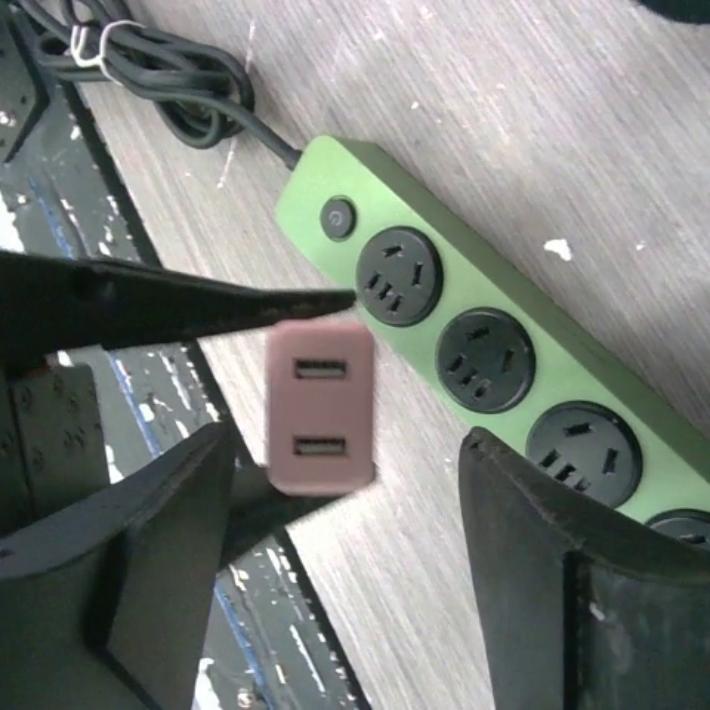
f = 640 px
Plotting raw top-origin pixel (x, y) centers on a standard y-up chart, which point sits nearer the chart's bottom, the green socket strip or the plug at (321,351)?
The green socket strip.

If the green socket strip is ranked as less distant from the camera than the plug, is that ranking wrong or correct?
Wrong.

With depth measured from the camera, does `depth(the plug) < depth(the green socket strip)` hold?
Yes.

